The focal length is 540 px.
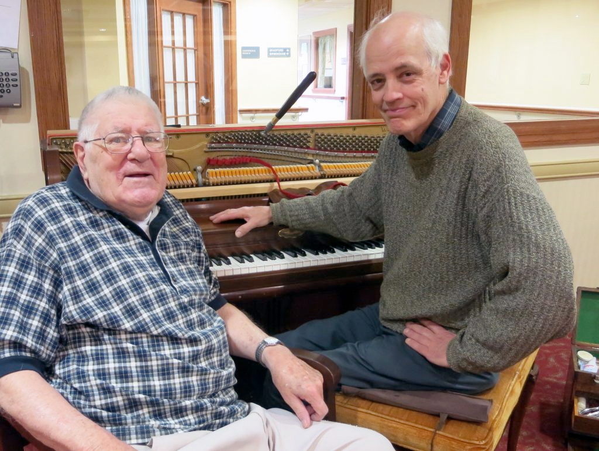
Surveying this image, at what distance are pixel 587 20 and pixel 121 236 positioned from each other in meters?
5.23

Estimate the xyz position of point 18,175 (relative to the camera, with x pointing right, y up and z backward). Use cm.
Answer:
(-118, 21, -229)

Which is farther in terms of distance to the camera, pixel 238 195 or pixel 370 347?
pixel 238 195

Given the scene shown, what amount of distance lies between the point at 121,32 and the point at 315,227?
274 centimetres

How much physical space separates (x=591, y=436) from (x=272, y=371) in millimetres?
1466

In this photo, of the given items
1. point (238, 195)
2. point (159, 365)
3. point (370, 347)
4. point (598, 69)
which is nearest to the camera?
point (159, 365)

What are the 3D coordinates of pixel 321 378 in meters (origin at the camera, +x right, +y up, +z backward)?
(0.06, -0.38, -1.37)

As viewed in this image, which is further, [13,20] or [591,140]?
[591,140]

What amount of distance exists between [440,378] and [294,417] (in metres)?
0.43

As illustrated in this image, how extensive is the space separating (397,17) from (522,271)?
74cm

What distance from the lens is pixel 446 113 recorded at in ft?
4.88

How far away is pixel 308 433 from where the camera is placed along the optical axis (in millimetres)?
1332

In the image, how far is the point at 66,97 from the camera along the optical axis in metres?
2.25

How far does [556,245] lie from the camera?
1.28 meters

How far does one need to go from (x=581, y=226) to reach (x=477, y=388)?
2.49 metres

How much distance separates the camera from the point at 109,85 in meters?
3.59

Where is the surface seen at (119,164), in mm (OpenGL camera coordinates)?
(-431, 147, -1305)

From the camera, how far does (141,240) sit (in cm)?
132

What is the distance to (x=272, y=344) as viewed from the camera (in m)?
1.45

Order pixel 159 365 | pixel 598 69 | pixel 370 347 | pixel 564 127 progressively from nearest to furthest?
pixel 159 365 → pixel 370 347 → pixel 564 127 → pixel 598 69

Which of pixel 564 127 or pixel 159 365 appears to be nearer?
pixel 159 365

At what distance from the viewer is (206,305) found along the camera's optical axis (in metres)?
1.43

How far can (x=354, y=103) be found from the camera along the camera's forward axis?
290 cm
